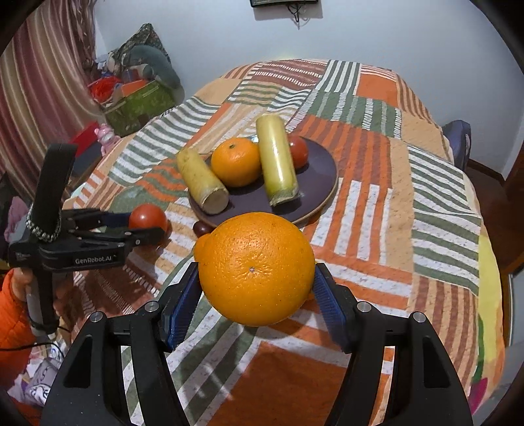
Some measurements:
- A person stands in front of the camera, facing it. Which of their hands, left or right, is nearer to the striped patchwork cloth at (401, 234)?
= left
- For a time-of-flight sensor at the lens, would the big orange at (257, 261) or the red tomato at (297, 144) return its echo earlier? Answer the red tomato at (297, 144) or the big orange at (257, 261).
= the big orange
